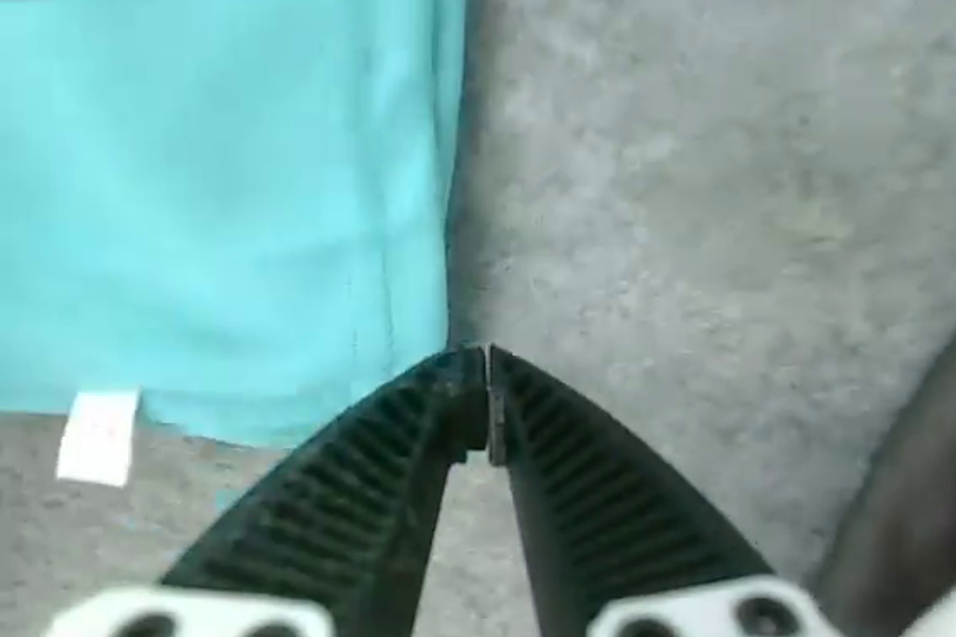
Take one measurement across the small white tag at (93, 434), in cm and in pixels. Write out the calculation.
Actual size ≈ 1.6 cm
Opposite edges: (64, 431), (132, 439)
Size in pixels = √((132 − 64)² + (439 − 431)²) = 68 px
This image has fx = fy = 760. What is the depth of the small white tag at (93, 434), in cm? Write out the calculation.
Distance = focal length × actual size / size in pixels = 760 × 1.6 / 68 = 17.9 cm
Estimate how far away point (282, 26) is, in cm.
14.0
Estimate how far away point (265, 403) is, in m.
0.18
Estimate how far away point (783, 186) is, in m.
0.15
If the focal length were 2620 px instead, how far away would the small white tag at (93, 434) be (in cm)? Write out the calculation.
Distance = focal length × actual size / size in pixels = 2620 × 1.6 / 68 = 61.6 cm
